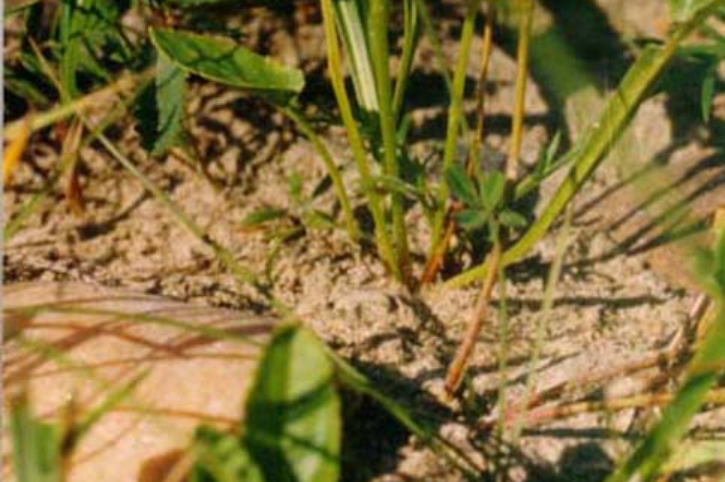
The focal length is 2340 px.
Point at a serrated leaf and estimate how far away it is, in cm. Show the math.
Pixel: (226, 62)
Edge pixels: (150, 36), (303, 86)
Size in pixels = √((303 - 150)² + (86 - 36)²) = 161 px
Actual size ≈ 1.9 cm
Distance = focal length · actual size / size in pixels = 2340 · 1.9 / 161 = 27.6 cm
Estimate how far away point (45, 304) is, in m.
0.256
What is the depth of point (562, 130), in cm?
31.2
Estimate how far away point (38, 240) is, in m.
0.291
